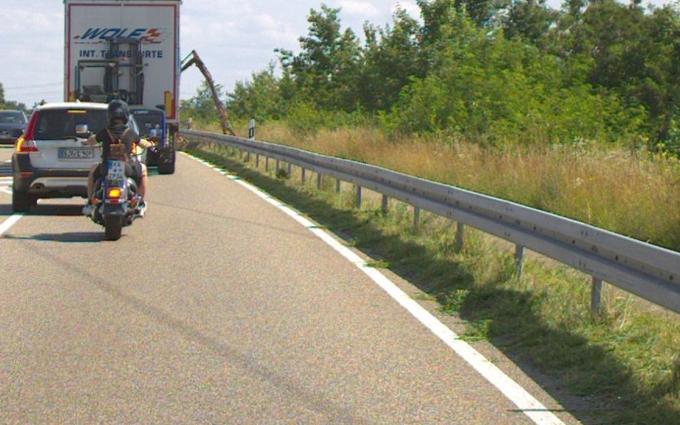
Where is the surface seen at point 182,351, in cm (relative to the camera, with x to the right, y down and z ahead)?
(-96, 84, 1651)

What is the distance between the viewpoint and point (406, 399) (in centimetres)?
1405

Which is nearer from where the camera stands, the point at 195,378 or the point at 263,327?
the point at 195,378

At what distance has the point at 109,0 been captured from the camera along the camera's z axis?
59.4 m

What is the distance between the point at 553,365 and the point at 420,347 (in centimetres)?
137

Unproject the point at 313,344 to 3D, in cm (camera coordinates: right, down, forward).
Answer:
(-17, 83, 1708)

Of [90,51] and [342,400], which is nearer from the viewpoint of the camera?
[342,400]

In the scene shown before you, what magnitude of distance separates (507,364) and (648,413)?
8.12ft

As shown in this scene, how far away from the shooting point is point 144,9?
59.4 metres

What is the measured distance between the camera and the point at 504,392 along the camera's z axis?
14451mm

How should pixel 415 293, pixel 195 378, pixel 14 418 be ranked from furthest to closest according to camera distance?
1. pixel 415 293
2. pixel 195 378
3. pixel 14 418

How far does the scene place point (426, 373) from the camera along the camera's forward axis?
605 inches

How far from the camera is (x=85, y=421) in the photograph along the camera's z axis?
12.8 meters

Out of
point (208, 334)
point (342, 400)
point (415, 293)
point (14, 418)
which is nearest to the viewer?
point (14, 418)

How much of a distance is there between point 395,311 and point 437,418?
6.62m

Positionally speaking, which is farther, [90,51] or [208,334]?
[90,51]

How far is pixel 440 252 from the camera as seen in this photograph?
26.0 metres

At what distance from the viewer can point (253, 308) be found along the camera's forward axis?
1991 cm

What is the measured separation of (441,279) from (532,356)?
22.2ft

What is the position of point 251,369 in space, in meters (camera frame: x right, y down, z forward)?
(-0.51, 0.89, 15.42)

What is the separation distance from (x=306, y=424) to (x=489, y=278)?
9331mm

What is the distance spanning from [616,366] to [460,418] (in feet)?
7.29

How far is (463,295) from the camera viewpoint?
2129 cm
